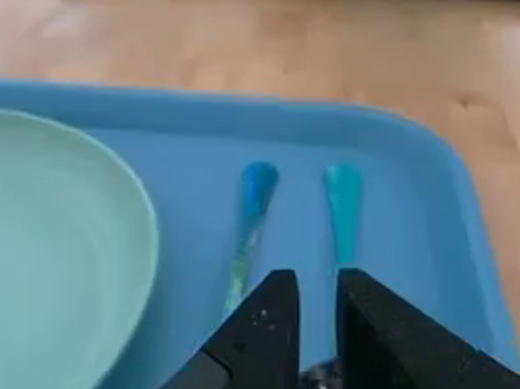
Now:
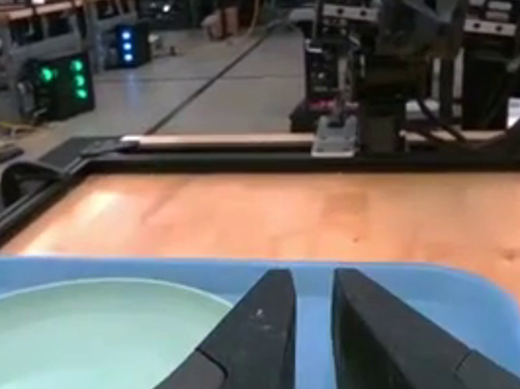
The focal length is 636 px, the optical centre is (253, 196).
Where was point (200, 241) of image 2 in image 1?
[99, 62]
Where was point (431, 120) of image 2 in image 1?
out of view
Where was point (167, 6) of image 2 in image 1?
out of view
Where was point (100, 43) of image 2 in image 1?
out of view
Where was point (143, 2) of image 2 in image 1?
out of view
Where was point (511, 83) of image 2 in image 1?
out of view
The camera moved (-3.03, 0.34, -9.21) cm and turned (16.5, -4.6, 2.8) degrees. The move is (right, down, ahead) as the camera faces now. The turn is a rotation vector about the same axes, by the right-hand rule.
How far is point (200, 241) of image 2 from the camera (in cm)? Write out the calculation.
In image 1: (99, 62)
Lens distortion: small
With the camera's turn undone = (99, 62) rotated by (-16.5, 4.6, -2.8) degrees = (153, 254)
Disparity in x = 153 - 200 = -47 px
Pixels from centre = 153 - 253 = -100 px
Depth = (focal length * move right - pixels from centre * move ahead) / disparity = (636 * (-3.03) - (-100) * (-9.21)) / (-47) = (-1927.08 - 921) / (-47) = -2848.08 / (-47) = 60.6 cm
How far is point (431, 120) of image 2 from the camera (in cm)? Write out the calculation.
In image 1: out of view, so can't triangulate
Estimated depth ≈ 76.3 cm
